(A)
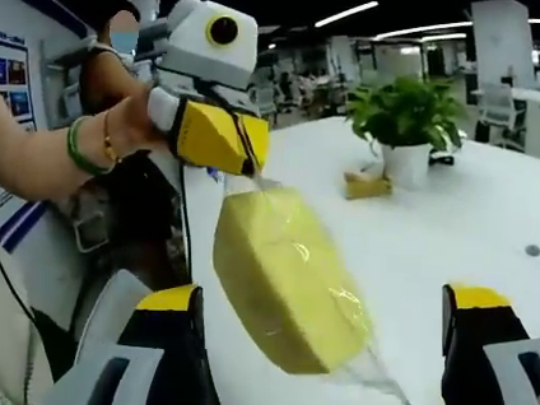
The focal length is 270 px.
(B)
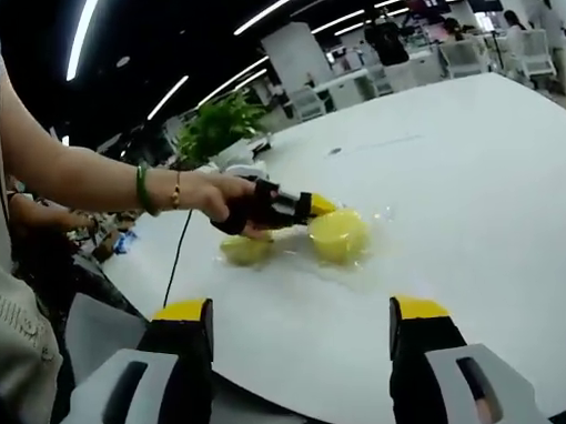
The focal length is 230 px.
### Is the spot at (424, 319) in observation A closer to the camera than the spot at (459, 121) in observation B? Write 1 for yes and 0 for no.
1

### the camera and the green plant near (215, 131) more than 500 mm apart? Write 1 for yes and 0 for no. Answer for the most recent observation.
1

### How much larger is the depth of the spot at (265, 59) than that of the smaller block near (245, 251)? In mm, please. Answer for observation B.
4265 mm

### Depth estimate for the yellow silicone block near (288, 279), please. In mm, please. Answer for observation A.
98 mm

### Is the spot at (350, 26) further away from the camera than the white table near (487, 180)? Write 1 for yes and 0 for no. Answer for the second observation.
1

